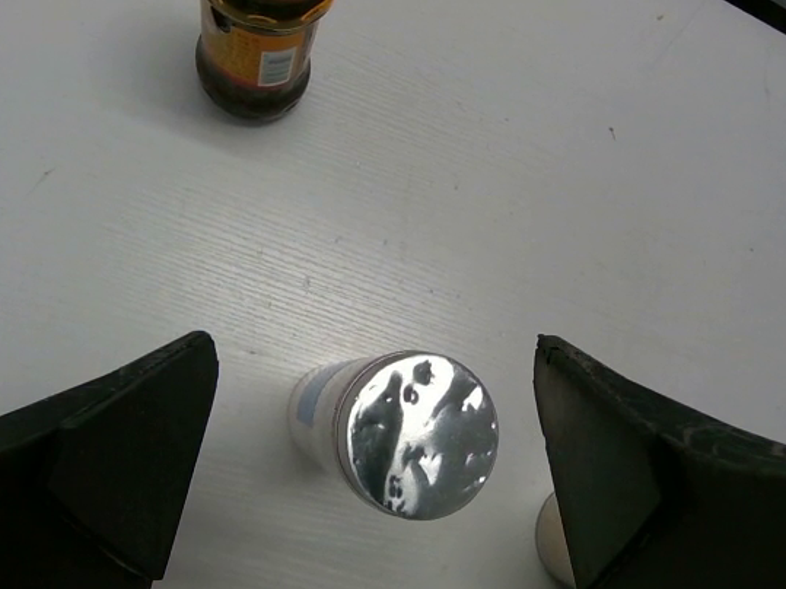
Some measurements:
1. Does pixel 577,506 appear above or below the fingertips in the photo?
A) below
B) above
A
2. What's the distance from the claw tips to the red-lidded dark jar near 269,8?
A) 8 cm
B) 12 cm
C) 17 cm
C
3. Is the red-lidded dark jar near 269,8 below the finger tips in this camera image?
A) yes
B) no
B
